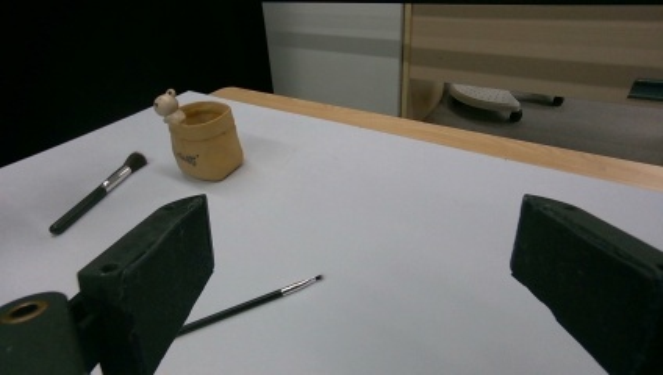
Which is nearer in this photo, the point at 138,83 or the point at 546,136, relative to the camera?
the point at 138,83

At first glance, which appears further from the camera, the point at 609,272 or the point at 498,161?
the point at 498,161

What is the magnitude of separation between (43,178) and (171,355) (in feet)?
1.213

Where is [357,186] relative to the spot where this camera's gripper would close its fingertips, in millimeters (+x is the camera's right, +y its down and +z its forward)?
(21, -7, 274)

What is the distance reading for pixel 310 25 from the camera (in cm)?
156.2

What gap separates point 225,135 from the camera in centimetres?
39.5

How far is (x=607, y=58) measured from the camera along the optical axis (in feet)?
3.656

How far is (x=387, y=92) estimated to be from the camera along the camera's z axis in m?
1.590

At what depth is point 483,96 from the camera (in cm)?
180.5

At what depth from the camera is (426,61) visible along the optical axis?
1463mm

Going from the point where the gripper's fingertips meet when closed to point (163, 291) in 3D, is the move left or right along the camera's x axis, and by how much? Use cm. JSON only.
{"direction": "left", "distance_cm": 4.3}

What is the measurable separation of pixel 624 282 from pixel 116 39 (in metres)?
1.318

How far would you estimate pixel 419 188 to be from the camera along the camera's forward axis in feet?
1.229

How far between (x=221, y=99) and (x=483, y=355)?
0.612m

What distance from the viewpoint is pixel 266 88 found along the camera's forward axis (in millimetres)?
1624

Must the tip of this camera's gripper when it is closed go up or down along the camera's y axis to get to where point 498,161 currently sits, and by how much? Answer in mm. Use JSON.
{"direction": "up", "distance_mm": 37}

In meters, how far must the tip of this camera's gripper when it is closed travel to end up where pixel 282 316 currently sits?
0.177

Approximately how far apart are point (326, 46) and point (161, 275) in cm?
166.3

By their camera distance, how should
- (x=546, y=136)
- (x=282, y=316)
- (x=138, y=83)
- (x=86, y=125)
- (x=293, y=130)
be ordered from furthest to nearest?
(x=546, y=136), (x=138, y=83), (x=86, y=125), (x=293, y=130), (x=282, y=316)

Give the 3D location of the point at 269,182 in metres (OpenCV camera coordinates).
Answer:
(-0.073, -0.006, 0.408)

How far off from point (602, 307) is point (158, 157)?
0.512 metres

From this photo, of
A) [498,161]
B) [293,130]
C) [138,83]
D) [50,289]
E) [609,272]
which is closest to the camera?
[609,272]

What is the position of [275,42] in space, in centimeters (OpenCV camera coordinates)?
(-27.3, -71.8, 168.5)

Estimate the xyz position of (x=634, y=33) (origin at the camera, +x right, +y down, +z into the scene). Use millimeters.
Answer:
(937, -475, 1045)

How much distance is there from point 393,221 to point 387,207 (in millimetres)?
23

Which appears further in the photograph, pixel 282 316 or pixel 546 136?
pixel 546 136

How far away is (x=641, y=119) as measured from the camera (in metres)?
1.705
